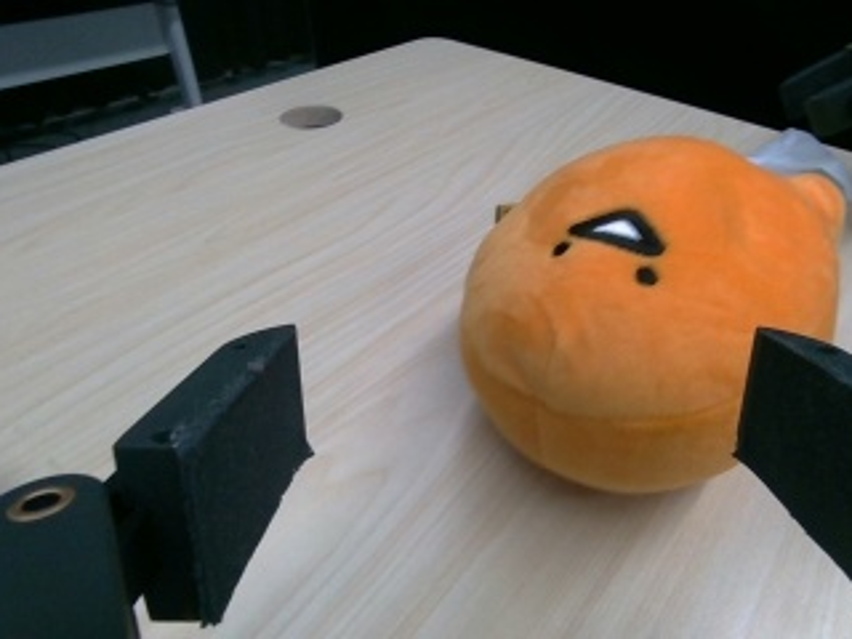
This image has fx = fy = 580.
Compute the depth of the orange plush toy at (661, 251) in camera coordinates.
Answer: 16.5 cm
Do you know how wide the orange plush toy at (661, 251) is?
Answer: 11.6 cm
